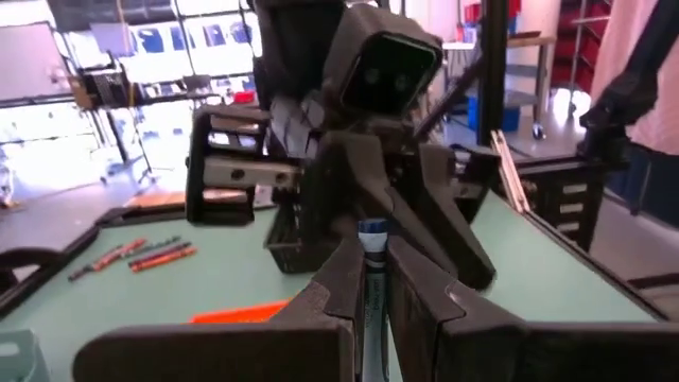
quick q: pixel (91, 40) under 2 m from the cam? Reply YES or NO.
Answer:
NO
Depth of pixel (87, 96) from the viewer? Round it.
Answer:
around 3.1 m
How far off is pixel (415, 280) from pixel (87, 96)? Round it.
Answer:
around 3.9 m
